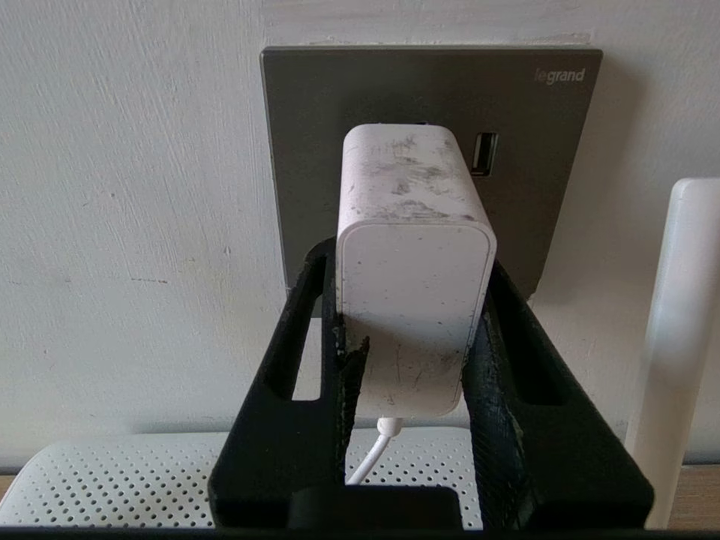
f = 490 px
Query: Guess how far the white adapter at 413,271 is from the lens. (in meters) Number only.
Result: 0.094
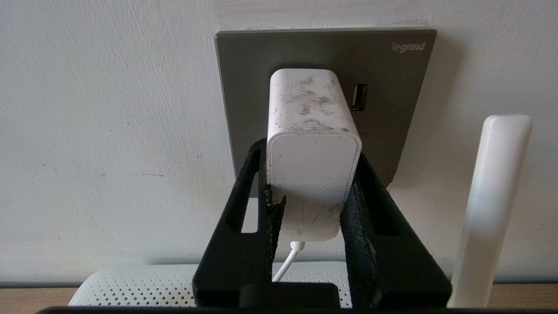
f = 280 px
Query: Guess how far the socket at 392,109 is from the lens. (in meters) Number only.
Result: 0.127
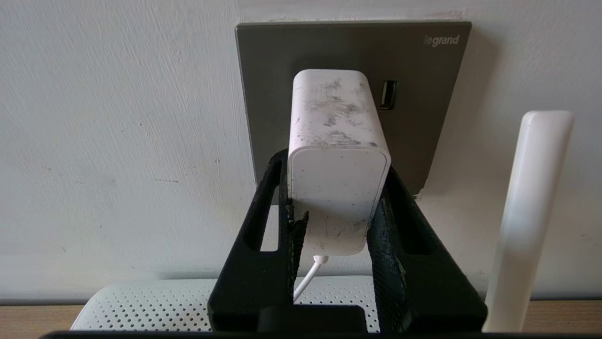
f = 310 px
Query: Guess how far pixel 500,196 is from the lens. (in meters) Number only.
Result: 0.174
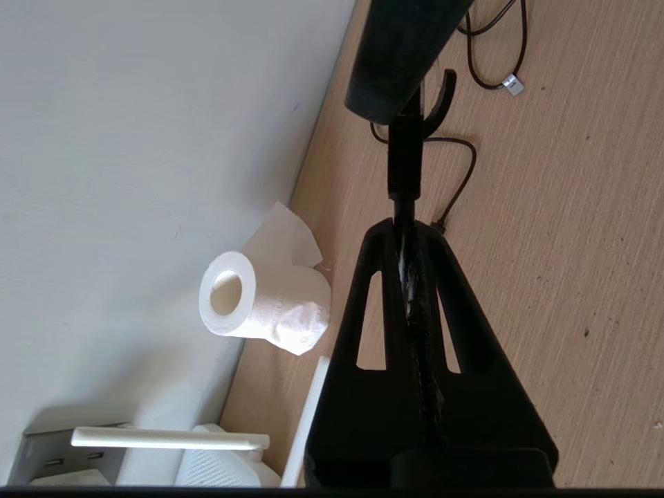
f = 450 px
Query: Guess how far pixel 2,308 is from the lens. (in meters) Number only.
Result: 0.347
